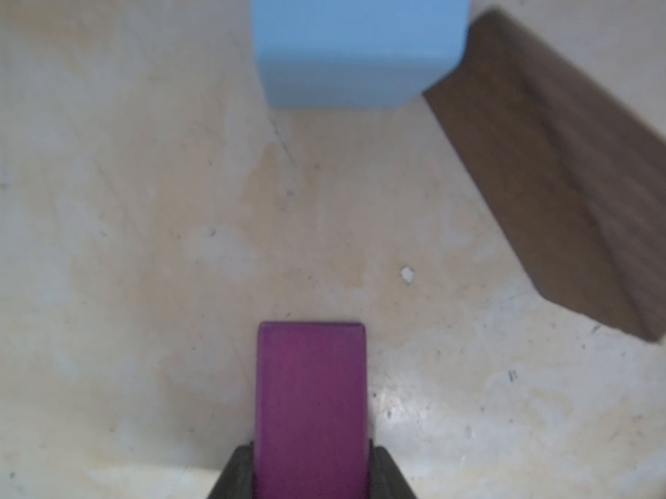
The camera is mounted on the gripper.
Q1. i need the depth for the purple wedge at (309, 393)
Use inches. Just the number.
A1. 3.0

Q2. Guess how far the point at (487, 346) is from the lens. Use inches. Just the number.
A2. 3.6

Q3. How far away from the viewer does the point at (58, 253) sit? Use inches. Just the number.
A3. 2.7

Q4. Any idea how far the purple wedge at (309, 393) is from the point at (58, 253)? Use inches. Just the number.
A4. 2.7

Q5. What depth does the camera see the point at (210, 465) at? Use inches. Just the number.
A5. 3.4

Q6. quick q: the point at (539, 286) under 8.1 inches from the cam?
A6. yes

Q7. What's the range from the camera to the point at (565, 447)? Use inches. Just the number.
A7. 4.0

